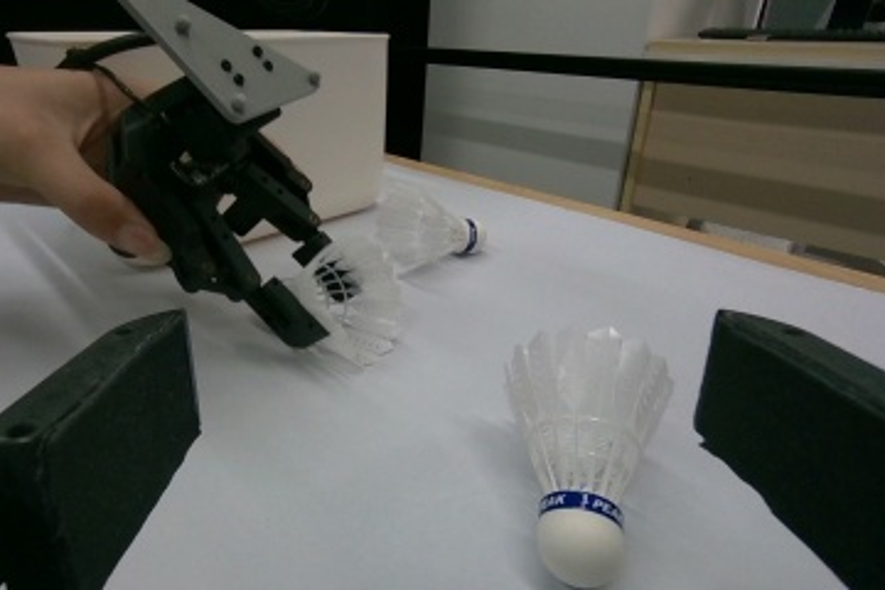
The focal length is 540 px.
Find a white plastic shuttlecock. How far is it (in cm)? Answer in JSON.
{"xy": [588, 379], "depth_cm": 18.5}
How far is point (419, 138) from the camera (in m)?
1.818
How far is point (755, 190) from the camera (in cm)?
125.8
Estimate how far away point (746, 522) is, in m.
0.185
